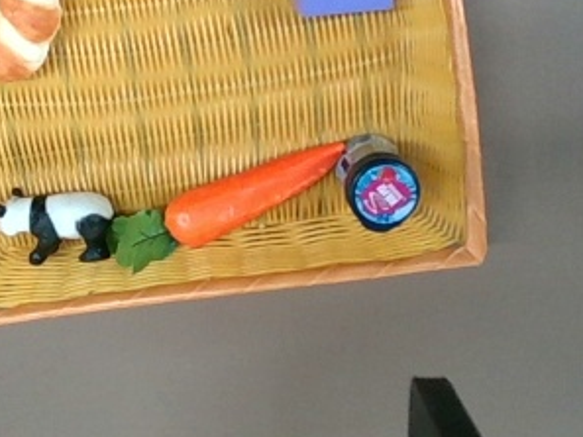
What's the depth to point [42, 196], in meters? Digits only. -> 0.57
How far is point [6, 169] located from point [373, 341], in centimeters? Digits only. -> 32
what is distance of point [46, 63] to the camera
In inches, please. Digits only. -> 22
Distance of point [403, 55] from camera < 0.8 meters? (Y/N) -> Y.
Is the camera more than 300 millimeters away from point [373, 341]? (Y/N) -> Y.
